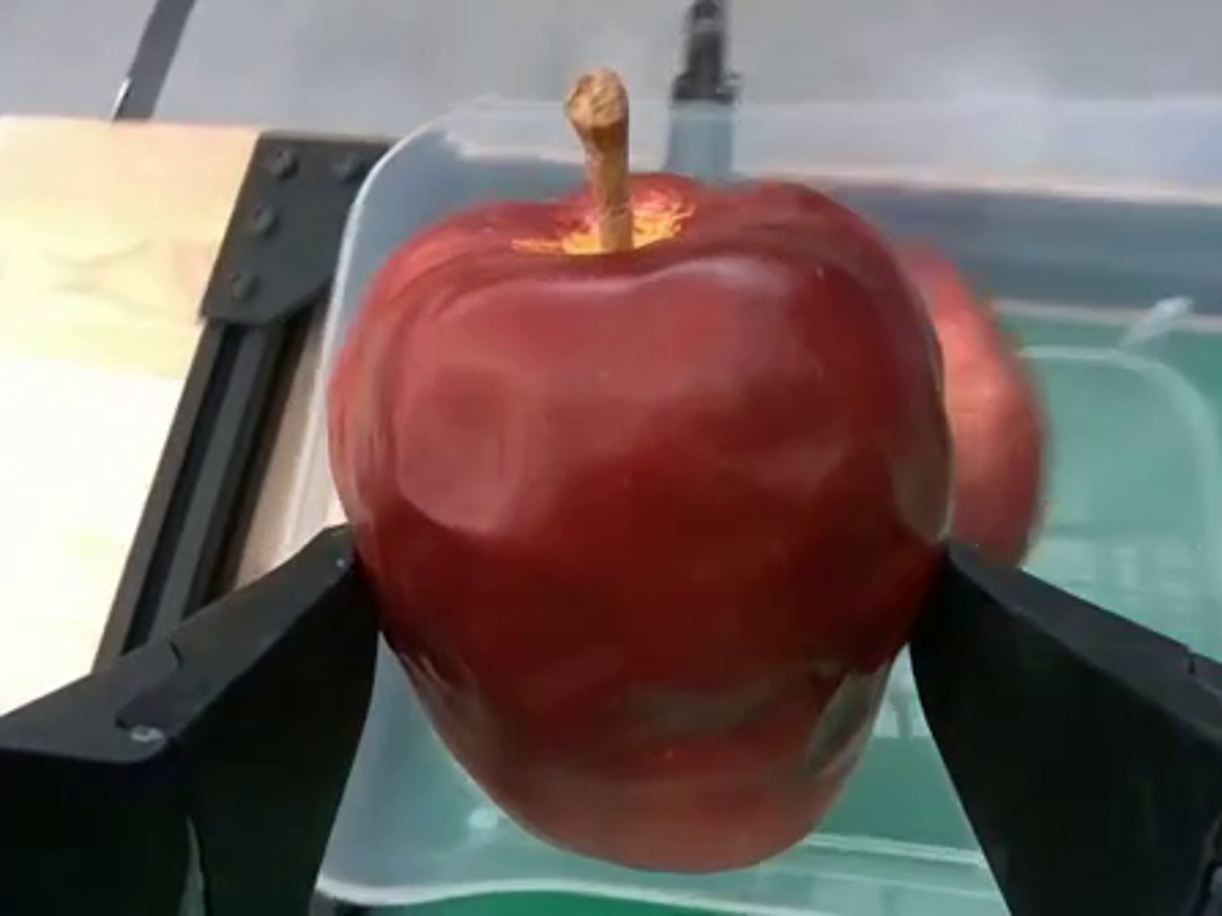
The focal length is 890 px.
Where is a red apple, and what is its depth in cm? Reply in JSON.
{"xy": [641, 479], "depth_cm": 7.6}
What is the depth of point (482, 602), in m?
0.083
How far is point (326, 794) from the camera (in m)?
0.090
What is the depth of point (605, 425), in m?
0.076
